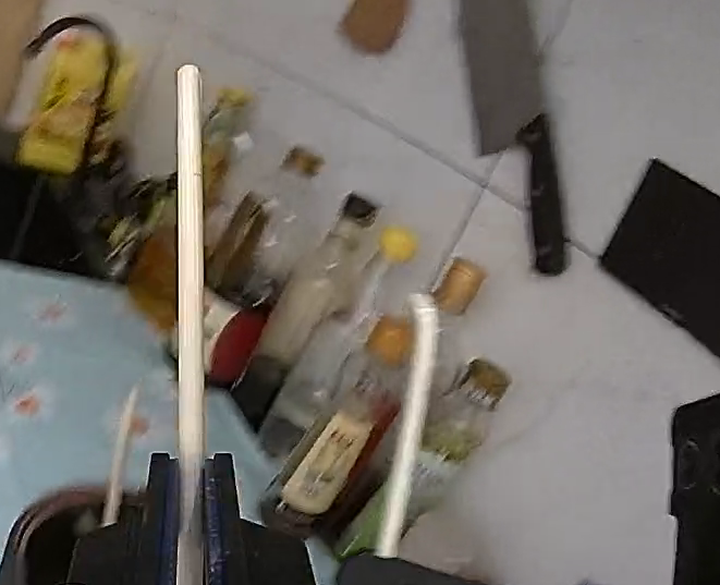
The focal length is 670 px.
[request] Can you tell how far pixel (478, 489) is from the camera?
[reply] about 0.522 metres
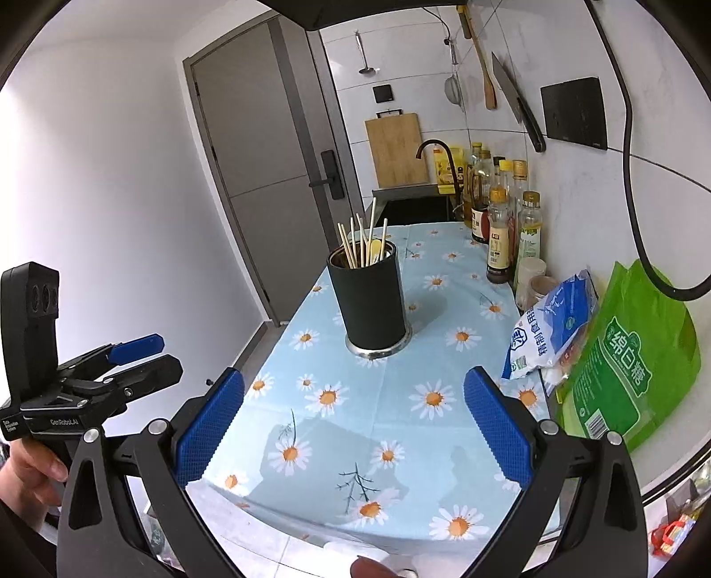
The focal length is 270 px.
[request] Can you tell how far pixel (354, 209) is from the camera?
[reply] about 1.459 metres
